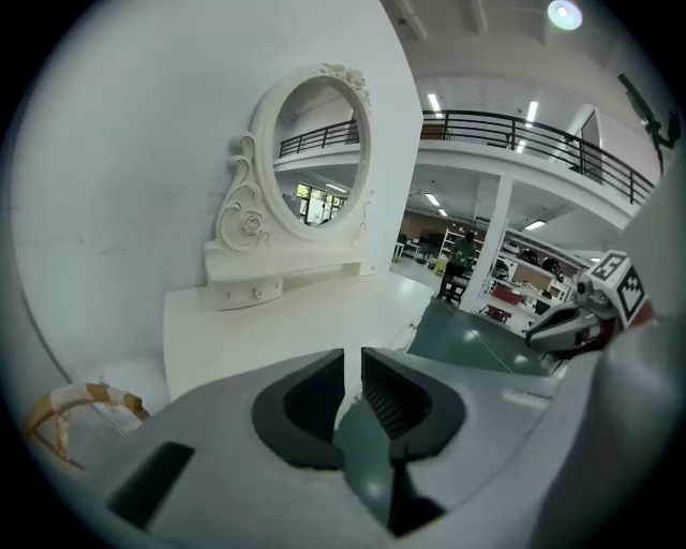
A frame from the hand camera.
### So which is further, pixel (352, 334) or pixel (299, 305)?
pixel (299, 305)

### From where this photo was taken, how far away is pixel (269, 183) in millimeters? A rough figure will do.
approximately 408 mm

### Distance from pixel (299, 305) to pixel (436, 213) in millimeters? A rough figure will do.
approximately 5077 mm

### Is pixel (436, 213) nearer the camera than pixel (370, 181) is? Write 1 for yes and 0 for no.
0

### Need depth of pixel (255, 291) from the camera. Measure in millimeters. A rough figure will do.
approximately 379 mm

